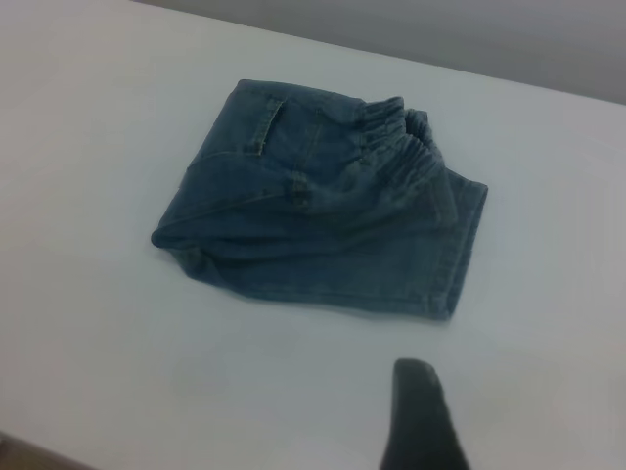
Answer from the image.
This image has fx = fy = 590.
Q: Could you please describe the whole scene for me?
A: A blue denim garment with a gathered, elastic-looking waistband lies folded on a plain white surface. A strip of grey runs along the top of the view, and the rest of the surface looks mostly clear.
Q: Can you tell how far the pants near x=323, y=214 is from the camera? Roughly is fine.
A: about 516 millimeters
Q: i need the depth for the spot at x=250, y=446
Roughly is fine.
A: about 446 millimeters
Q: I'd like the distance from the camera to the spot at x=366, y=55. Roughly is fine.
A: about 774 millimeters
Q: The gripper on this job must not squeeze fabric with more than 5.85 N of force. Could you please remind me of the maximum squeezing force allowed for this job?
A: The maximum squeezing force allowed is 5.85 N.
Q: Compute the depth of the spot at x=78, y=28 in camera coordinates. Roughly is fine.
A: about 809 millimeters
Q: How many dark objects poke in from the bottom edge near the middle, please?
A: Just one.
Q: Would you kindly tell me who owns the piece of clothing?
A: Sorry, the photo can't show that.
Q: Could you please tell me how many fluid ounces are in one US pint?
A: There are 16 US fluid ounces in one US pint.
